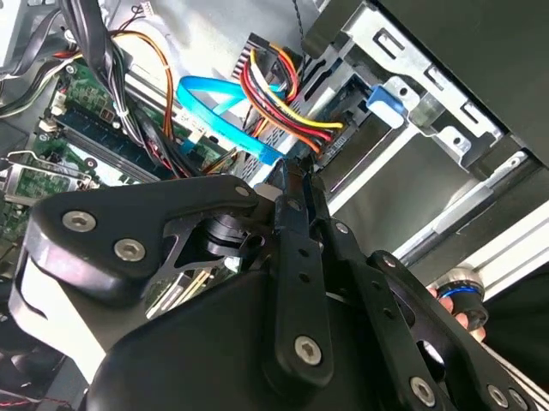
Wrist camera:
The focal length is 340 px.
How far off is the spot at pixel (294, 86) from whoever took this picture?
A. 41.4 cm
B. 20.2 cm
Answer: B
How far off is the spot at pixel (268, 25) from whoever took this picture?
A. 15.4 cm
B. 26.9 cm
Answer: B
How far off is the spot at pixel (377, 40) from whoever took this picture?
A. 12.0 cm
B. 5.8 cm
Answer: A
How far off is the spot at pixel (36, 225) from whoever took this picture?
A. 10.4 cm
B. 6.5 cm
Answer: B
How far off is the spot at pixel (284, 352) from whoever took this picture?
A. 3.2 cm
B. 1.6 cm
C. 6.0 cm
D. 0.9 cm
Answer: C
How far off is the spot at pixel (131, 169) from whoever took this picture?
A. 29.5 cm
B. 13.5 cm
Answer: A
